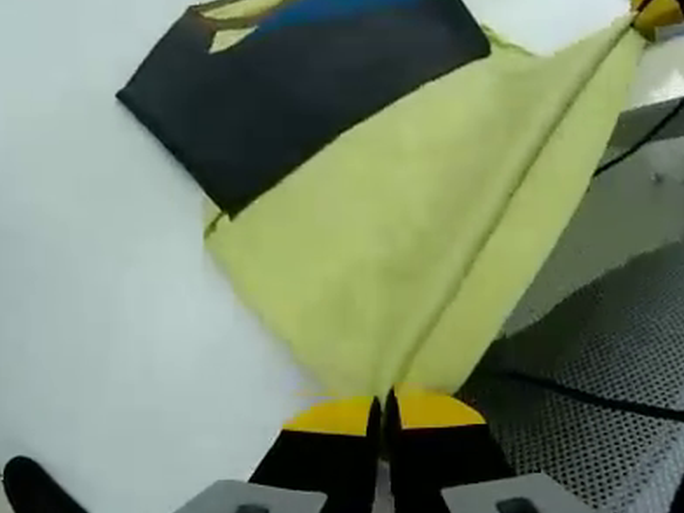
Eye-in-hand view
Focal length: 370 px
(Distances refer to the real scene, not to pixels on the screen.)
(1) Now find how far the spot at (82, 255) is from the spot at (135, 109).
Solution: 12.2 cm
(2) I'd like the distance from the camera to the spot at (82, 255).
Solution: 22.3 cm
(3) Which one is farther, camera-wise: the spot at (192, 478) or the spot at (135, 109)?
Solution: the spot at (135, 109)
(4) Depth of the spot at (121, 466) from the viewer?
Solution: 19.1 cm
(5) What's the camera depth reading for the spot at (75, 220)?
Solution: 22.8 cm
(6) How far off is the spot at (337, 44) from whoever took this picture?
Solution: 28.7 cm
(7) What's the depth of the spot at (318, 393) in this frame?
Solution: 22.3 cm
